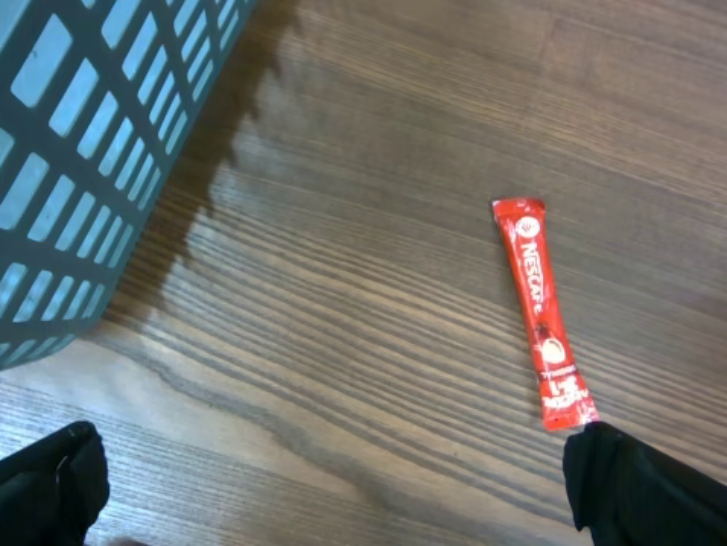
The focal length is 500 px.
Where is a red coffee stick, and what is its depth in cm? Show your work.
Position in the image: (571, 411)
Opposite edges: (516, 200), (573, 426)
Size in the image = sqrt((573 - 516)^2 + (426 - 200)^2) = 233 px
Physical size: about 15.2 cm
Distance from the camera = focal length * physical size / size in the image = 500 * 15.2 / 233 = 32.6 cm
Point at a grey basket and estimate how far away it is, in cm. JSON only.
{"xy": [29, 96], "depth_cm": 14.9}
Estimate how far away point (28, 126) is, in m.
0.154
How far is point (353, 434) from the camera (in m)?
0.313
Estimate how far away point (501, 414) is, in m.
0.320
